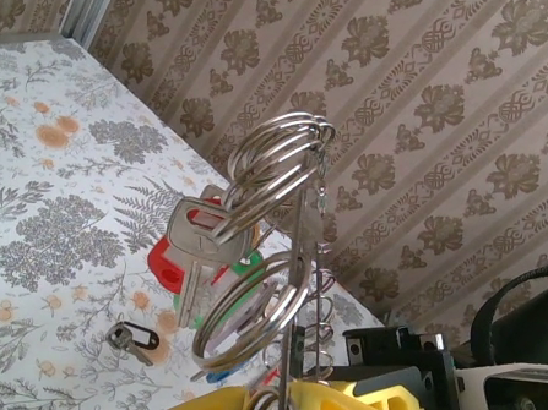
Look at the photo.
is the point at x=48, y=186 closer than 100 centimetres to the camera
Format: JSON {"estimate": true}
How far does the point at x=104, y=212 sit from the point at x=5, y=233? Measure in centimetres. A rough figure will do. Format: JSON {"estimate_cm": 12}
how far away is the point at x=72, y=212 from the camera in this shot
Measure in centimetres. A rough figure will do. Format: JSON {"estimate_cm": 54}
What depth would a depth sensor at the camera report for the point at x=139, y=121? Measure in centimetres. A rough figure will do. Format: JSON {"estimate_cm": 75}
